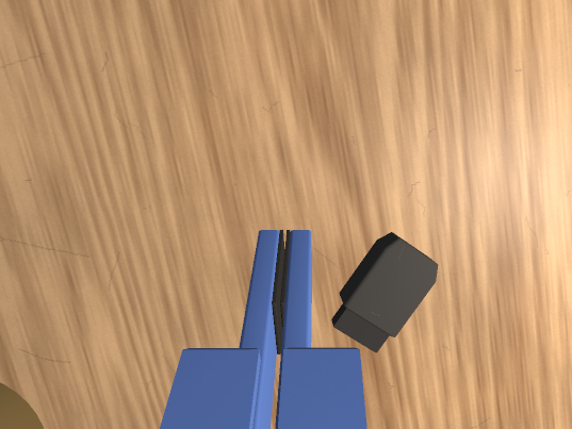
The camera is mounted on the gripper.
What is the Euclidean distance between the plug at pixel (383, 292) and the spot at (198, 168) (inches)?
I get 3.3 in.

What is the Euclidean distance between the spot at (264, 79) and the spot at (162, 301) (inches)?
I get 3.7 in.

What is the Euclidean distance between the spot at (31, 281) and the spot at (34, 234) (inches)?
I get 0.7 in.

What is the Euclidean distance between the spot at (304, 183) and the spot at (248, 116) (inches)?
I get 1.3 in.

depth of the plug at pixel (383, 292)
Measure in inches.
I'd say 6.0 in.

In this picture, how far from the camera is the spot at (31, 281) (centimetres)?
Its depth is about 16.3 cm.

